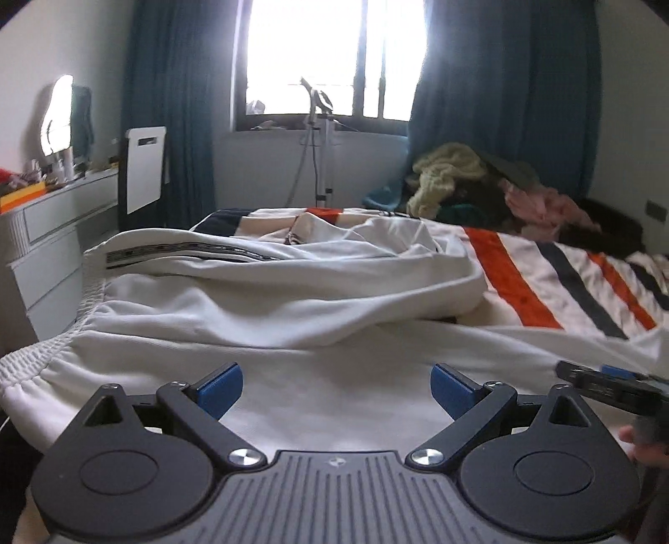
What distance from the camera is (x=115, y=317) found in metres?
0.274

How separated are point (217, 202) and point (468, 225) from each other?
1540 millimetres

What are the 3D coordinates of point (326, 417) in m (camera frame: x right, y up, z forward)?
(-0.012, -0.110, 0.251)

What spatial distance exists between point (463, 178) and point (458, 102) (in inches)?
20.76

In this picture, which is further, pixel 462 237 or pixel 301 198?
pixel 301 198

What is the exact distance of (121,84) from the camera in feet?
4.516

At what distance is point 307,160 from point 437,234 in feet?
4.059

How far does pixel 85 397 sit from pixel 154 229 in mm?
286

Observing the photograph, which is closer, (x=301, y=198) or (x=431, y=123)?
(x=431, y=123)

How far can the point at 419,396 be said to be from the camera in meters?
0.279

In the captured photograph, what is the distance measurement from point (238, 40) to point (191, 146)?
795 millimetres

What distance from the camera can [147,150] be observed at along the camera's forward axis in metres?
1.114

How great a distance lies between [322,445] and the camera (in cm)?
22.7

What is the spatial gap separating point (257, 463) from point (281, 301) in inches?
12.83

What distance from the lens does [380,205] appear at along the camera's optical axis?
1576mm

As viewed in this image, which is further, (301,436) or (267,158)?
(267,158)

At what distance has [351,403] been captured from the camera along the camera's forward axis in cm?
26.6

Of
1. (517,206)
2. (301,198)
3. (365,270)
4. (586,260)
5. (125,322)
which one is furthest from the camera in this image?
(301,198)

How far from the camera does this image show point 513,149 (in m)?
1.575

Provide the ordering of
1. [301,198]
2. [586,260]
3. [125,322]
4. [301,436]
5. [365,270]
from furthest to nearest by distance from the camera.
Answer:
[301,198]
[586,260]
[365,270]
[125,322]
[301,436]

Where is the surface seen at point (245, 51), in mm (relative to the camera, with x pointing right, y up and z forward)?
(-619, 1550, 1529)

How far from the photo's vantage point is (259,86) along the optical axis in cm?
167.7

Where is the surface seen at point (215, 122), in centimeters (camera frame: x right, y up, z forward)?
(-79.5, 106.4, 168.0)
